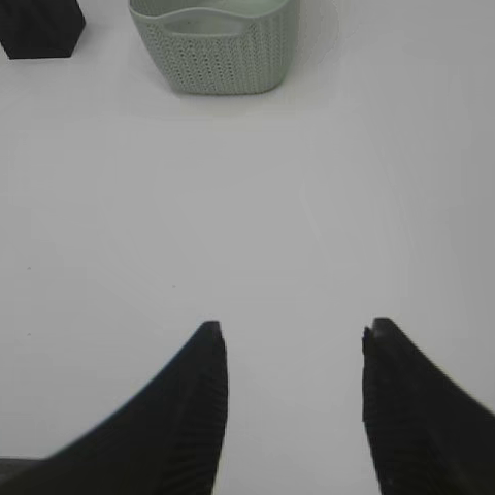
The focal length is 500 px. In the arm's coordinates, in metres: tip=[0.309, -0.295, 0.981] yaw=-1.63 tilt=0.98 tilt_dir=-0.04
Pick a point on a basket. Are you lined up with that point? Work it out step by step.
Basket: at (215, 43)
Going straight down, the gripper lands at: (300, 459)
Error right in the picture ~ -0.067 m
Error up in the picture ~ 0.335 m
Picture right, in the arm's axes = (cos(yaw), sin(yaw)) = (cos(-1.63), sin(-1.63)) = (-0.059, -0.998)
Picture up, in the arm's axes = (-sin(yaw), cos(yaw)) = (0.998, -0.059)
Move = error right * picture right + error up * picture up = -0.067 * (-0.059, -0.998) + 0.335 * (0.998, -0.059) = (0.338, 0.047) m
Goal = tip + move = (0.309, -0.295) + (0.338, 0.047) = (0.647, -0.248) m
Length of the move = sqrt(0.338**2 + 0.047**2) = 0.341 m
Lined up (within 0.02 m)? 0.341 >= 0.02, so no
